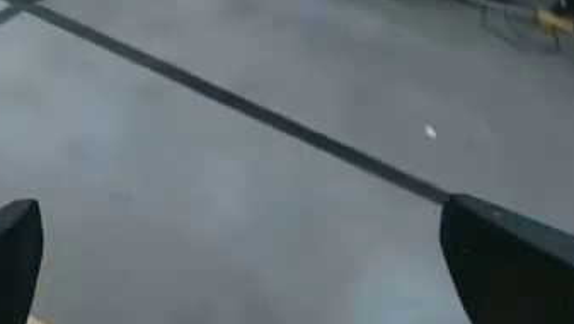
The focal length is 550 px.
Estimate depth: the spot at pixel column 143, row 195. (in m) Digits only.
1.50
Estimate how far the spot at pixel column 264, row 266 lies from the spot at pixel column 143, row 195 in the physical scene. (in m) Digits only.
0.38
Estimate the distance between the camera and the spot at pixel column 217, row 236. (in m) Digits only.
1.47
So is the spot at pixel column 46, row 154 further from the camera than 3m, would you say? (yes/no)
No.
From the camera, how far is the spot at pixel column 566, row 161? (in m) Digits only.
1.93
